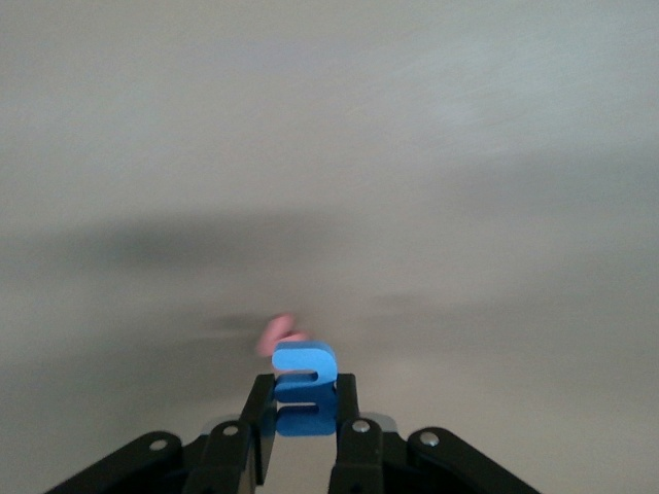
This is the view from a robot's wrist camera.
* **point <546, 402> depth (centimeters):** 24.5
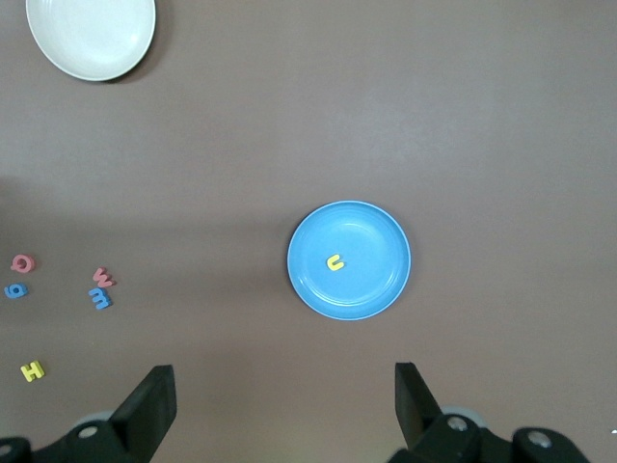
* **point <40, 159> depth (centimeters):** 62.2
